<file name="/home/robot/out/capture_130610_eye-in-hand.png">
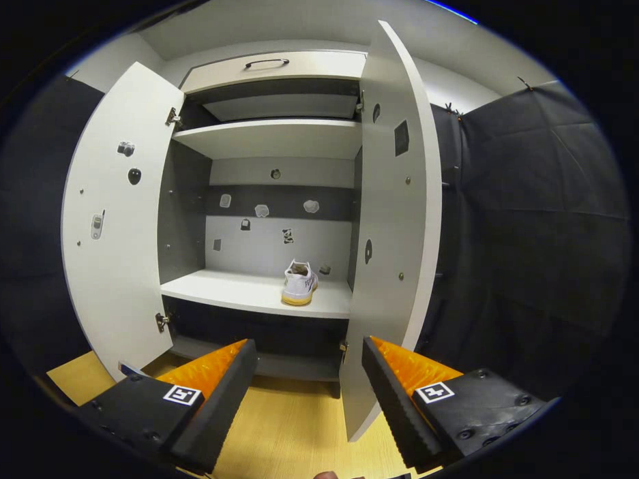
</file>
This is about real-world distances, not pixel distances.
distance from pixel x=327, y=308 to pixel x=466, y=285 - 32.0 inches
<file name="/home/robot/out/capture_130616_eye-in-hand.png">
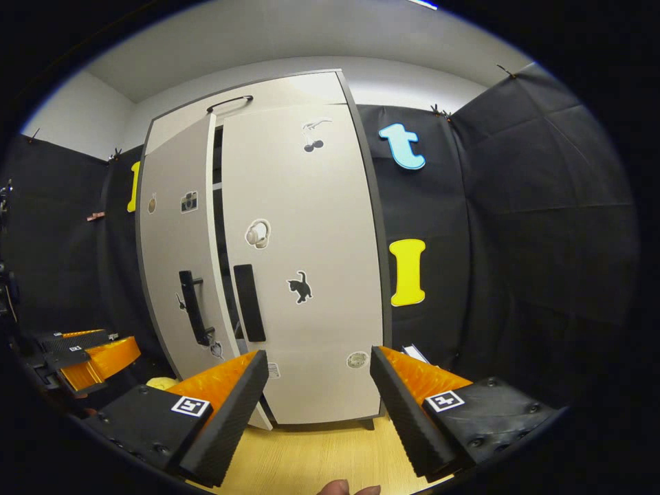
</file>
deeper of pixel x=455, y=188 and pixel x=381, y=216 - pixel x=455, y=188
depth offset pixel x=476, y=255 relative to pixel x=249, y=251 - 21.3 inches
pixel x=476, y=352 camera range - 32.5 inches
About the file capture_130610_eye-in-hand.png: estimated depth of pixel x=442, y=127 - 36.8 inches
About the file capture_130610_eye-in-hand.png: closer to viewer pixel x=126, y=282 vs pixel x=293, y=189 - pixel x=126, y=282
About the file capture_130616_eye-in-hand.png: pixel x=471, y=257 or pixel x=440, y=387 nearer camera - pixel x=440, y=387
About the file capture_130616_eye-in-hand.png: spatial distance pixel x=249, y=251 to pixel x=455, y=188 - 40.1 inches
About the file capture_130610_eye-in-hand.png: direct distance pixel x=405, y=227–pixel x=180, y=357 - 30.9 inches
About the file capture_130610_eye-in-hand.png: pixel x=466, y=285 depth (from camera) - 33.9 inches
